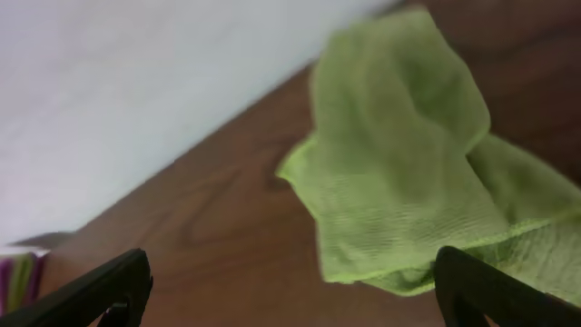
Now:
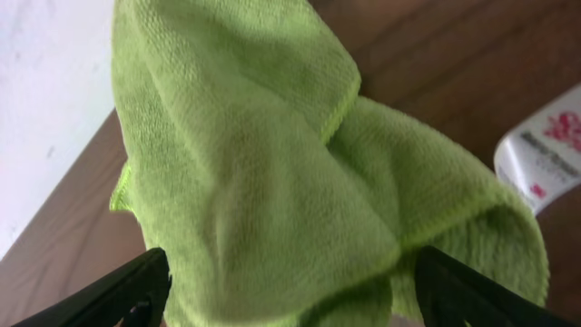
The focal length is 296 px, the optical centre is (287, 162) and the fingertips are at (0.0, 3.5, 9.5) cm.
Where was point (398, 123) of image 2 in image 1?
[516, 154]
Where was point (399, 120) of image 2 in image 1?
[518, 152]
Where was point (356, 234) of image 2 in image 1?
[483, 216]
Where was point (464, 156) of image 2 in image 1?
[567, 182]
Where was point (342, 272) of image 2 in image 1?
[472, 236]
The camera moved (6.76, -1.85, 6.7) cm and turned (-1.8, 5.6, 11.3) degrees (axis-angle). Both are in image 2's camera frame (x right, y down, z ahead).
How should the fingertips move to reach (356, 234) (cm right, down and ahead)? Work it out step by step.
Same point in image 1: (483, 216)
Lens distortion: small
Without the rotation = (483, 216) rotated by (1.8, -5.6, -11.3) degrees = (449, 169)
Disparity in x = 449 - 356 = 93 px
Pixels from centre = 449 - 287 = 162 px
Depth = (focal length * move right - pixels from centre * move ahead) / disparity = (296 * 6.76 - 162 * 6.7) / 93 = (2000.96 - 1085.4) / 93 = 915.56 / 93 = 9.8 cm
Right of the camera = (x - centre x) * depth / focal length = (356 - 287) * 9.8 / 296 = 2.3 cm
Down from the camera = (y - centre y) * depth / focal length = (234 - 162) * 9.8 / 296 = 2.4 cm
From the fingertips = (right, down, depth) - fingertips = (2.3, 2.4, 9.8) - (0.0, 3.5, 9.5) = (2.3, -1.1, 0.3) cm
Between the fingers? maybe
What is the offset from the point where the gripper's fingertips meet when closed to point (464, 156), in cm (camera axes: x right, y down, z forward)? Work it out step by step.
Same point in image 1: (567, 182)
Lens distortion: small
Without the rotation = (567, 182) rotated by (1.8, -5.6, -11.3) degrees = (515, 123)
Disparity in x = 515 - 464 = 51 px
Pixels from centre = 515 - 287 = 228 px
Depth = (focal length * move right - pixels from centre * move ahead) / disparity = (296 * 6.76 - 228 * 6.7) / 51 = (2000.96 - 1527.6) / 51 = 473.36 / 51 = 9.3 cm
Right of the camera = (x - centre x) * depth / focal length = (464 - 287) * 9.3 / 296 = 5.6 cm
Down from the camera = (y - centre y) * depth / focal length = (156 - 162) * 9.3 / 296 = -0.2 cm
From the fingertips = (right, down, depth) - fingertips = (5.6, -0.2, 9.3) - (0.0, 3.5, 9.5) = (5.6, -3.7, -0.2) cm
Between the fingers? no
